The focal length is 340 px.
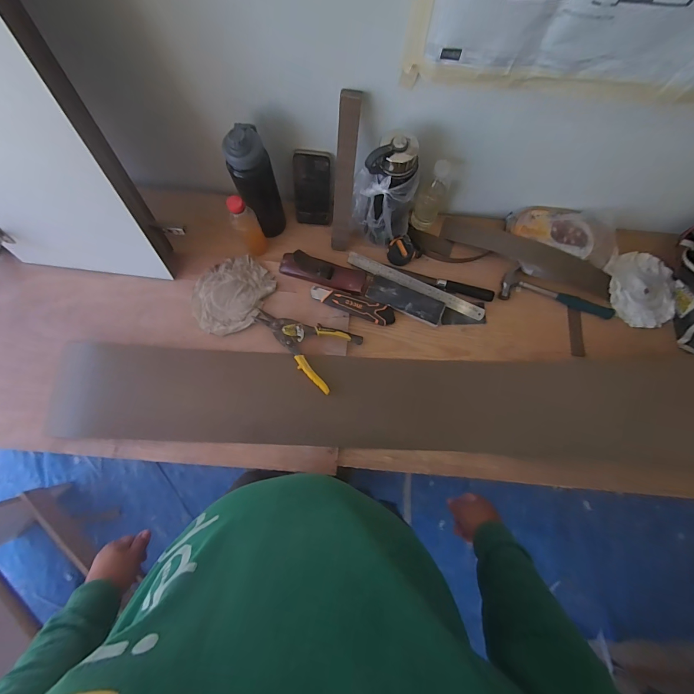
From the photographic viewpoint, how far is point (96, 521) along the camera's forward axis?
1.27 metres

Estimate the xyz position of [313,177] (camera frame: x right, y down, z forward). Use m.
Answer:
(-0.072, -0.359, 0.728)

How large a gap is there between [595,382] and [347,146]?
71.8cm

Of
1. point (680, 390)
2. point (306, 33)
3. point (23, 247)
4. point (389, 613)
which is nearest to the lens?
point (389, 613)

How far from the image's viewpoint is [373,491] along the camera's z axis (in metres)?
1.31

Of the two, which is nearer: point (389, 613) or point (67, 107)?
point (389, 613)

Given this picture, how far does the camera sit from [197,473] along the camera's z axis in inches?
50.36

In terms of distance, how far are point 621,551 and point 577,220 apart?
1.25 meters

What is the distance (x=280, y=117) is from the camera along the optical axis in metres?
0.64

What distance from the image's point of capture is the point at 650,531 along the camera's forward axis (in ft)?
4.12

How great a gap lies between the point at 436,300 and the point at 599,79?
42.7 centimetres

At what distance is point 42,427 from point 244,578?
75.8 centimetres

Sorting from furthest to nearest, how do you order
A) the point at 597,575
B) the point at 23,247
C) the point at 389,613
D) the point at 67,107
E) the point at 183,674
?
the point at 597,575 → the point at 23,247 → the point at 67,107 → the point at 389,613 → the point at 183,674

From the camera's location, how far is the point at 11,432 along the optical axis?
2.416 ft

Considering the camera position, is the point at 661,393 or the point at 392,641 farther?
the point at 661,393

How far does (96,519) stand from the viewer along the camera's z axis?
1.27m

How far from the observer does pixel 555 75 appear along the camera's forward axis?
47.8 cm

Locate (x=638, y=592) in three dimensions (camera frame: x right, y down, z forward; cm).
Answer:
(104.0, 87.4, 122.2)

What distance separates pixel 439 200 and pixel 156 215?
603 millimetres

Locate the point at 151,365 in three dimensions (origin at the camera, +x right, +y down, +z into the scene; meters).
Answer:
(-0.420, 0.040, 0.739)

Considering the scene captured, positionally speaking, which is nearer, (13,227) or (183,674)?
(183,674)

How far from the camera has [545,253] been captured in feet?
2.56

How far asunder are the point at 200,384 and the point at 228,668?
2.121 feet
